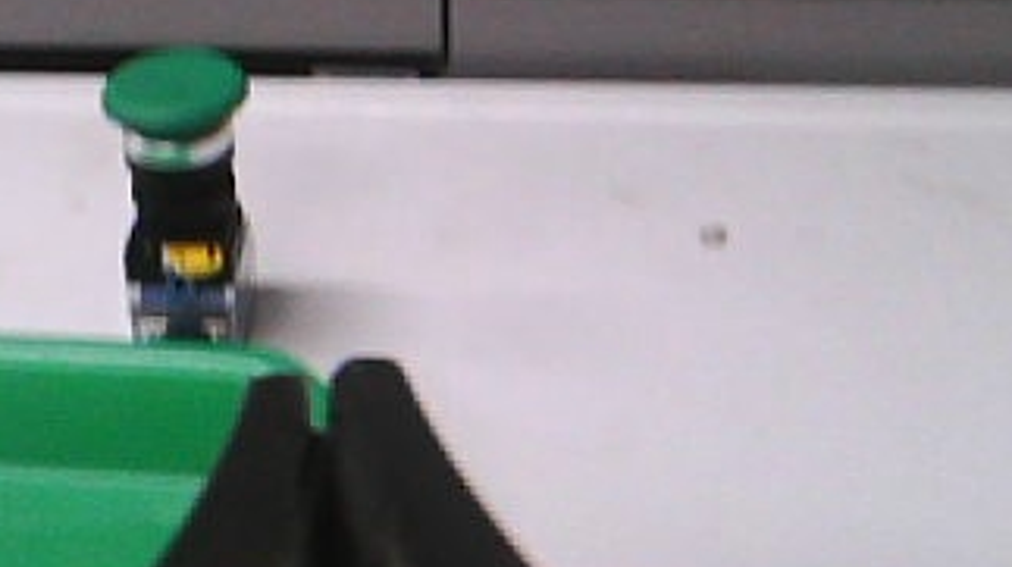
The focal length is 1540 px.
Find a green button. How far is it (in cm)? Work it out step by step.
Pixel: (177, 92)
Edges: (104, 93), (245, 93)
Span in the image = 245 - 104 = 141 px
Physical span ~ 3.6 cm
Depth = focal length * physical span / span in the image = 1540 * 3.6 / 141 = 39.3 cm
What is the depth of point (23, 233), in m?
0.48
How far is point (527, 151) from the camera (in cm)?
51.2
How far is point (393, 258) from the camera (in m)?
0.46
